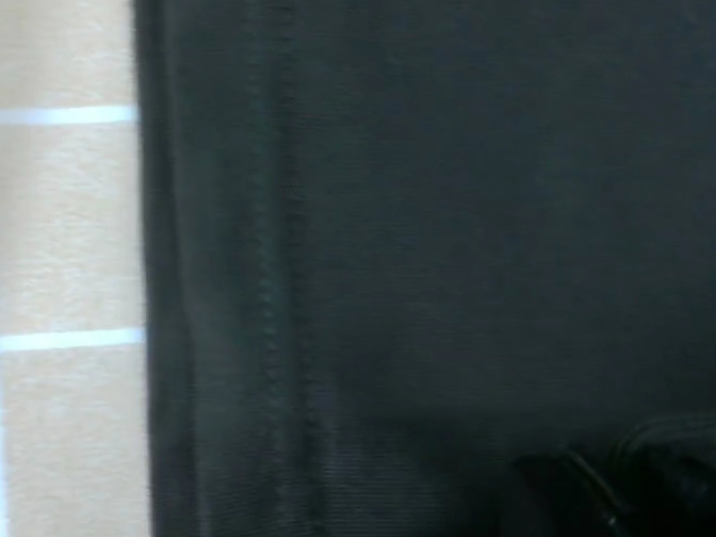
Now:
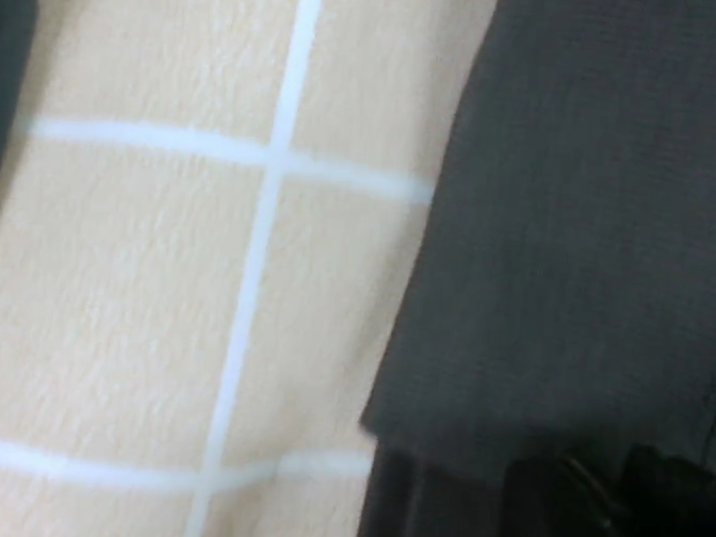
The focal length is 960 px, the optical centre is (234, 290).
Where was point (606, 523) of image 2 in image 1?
on the gripper
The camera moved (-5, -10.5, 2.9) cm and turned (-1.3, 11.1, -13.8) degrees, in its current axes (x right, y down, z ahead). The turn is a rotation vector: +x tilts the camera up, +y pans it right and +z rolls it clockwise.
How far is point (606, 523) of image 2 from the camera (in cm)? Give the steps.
In image 1: it moves with the camera, so can't triangulate
Depth ≈ 9.4 cm
